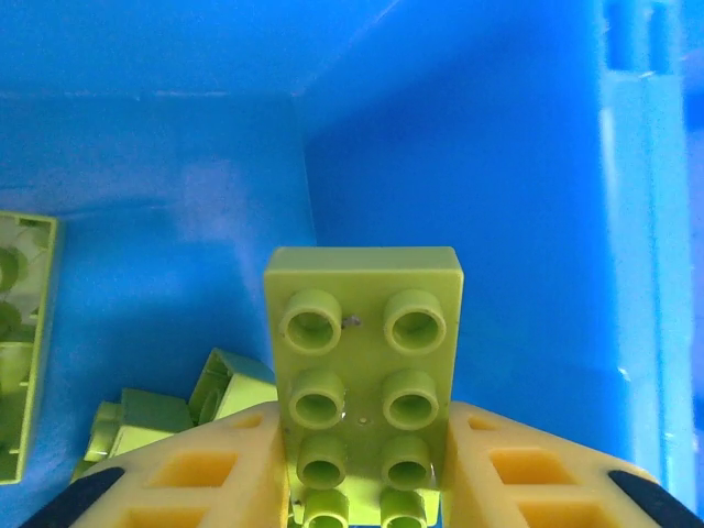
Tell me the distance from the viewpoint to point <311, 403>.
[A] 8 cm
[B] 5 cm
[A] 8 cm
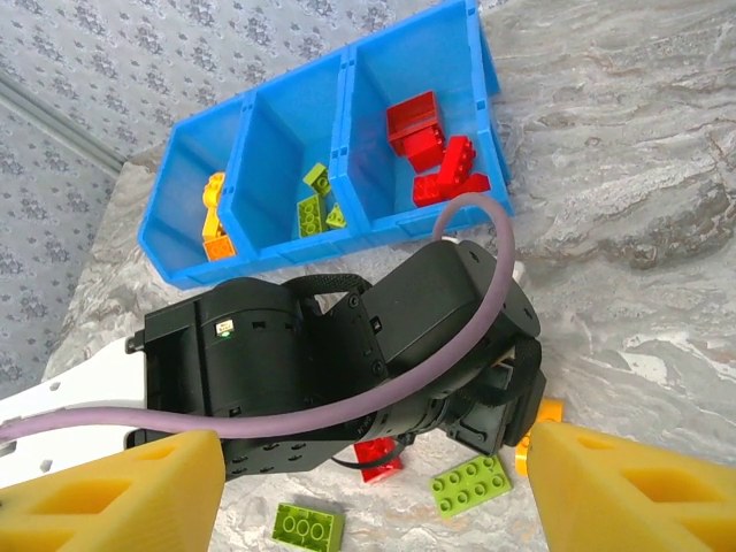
Tell me the distance from the viewpoint to point <200, 158>.
[A] 68 cm
[B] 100 cm
[C] 215 cm
[D] 147 cm
[A] 68 cm
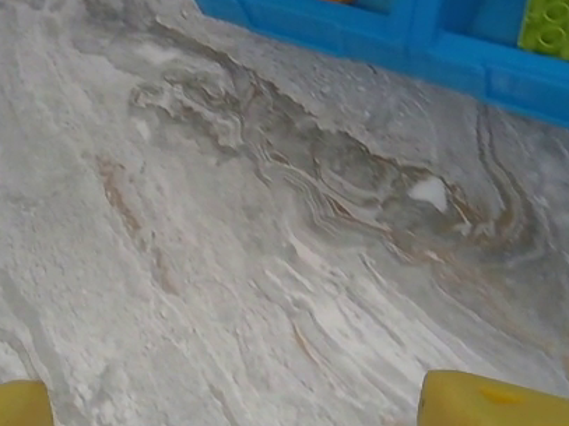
Tell me the distance from the viewpoint to point <3, 422>.
[A] 39 cm
[B] 7 cm
[C] 22 cm
[D] 13 cm
[B] 7 cm
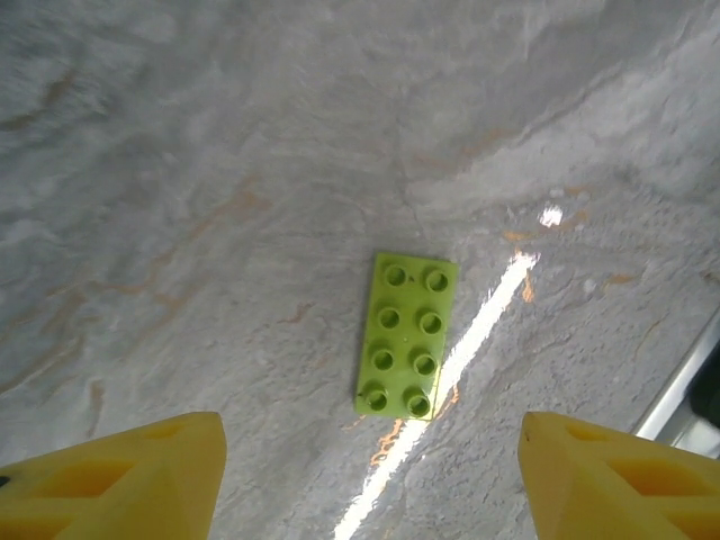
Tell me the distance from the viewpoint to point <486, 180>.
[A] 58 cm
[B] 18 cm
[C] 26 cm
[D] 39 cm
[B] 18 cm
